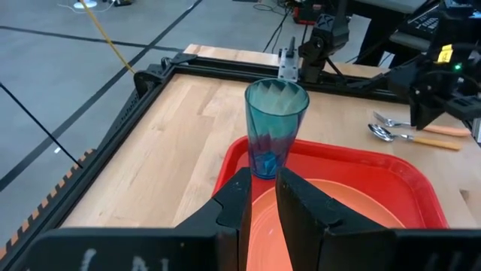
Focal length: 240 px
If the gripper's fingertips can travel only 700 millimetres, is the cup @ column 276, row 98 out of reach?
(1) Yes (2) No
(2)
To be placed on the cup @ column 276, row 98, does the orange plate @ column 267, row 259 have to go down or up in the frame?
(1) down (2) up
(2)
With respect to the tray @ column 374, row 172, does the orange plate @ column 267, row 259 appear down or up in the frame?
(1) up (2) down
(2)
If the robot picked up the tray @ column 374, row 172, which horizontal direction would it need to carry it to reach the cup @ column 276, row 98?
(1) right (2) left
(2)
